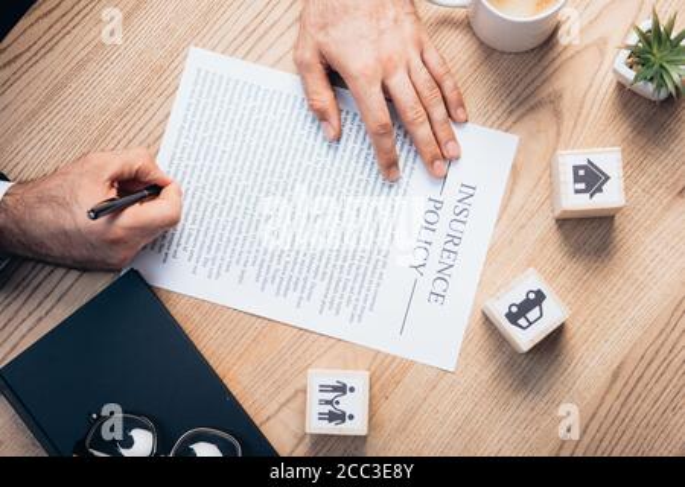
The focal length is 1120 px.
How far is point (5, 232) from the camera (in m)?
0.978
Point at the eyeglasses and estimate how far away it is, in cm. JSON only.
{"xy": [146, 439], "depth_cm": 94.0}
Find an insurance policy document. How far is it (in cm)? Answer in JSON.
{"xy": [323, 216], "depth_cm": 97.5}
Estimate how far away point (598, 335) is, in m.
0.962
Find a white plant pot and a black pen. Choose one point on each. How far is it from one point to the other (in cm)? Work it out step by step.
White plant pot: pixel (630, 75), depth ≈ 95.9 cm
Black pen: pixel (122, 203), depth ≈ 93.5 cm
Offset across the image ≈ 44.6 cm
Depth offset = 95.9 - 93.5 = 2.4 cm
Distance = √(offset across the image² + depth offset²) = √(44.6² + 2.4²) = 44.7 cm
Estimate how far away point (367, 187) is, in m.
0.980
